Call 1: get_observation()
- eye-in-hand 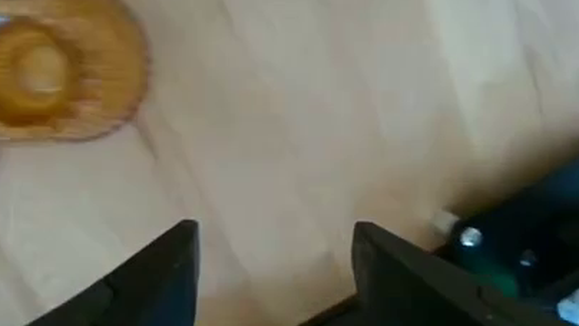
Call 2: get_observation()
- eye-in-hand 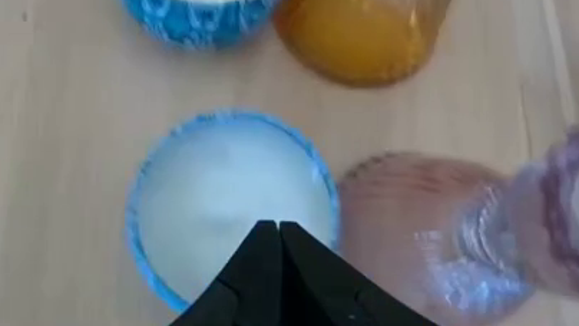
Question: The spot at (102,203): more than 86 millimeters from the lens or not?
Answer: Yes

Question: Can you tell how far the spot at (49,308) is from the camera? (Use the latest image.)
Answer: 265 millimeters

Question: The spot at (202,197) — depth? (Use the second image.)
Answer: 124 millimeters

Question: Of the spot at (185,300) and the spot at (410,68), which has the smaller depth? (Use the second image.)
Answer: The spot at (185,300)

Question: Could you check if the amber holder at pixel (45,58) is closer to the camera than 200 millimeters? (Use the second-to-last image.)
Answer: Yes

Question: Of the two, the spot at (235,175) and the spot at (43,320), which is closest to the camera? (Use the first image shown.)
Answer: The spot at (43,320)

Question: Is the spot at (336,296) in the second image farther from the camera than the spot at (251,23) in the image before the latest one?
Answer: No

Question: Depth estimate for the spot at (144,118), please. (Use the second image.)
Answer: 162 millimeters

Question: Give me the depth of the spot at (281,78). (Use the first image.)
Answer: 223 millimeters

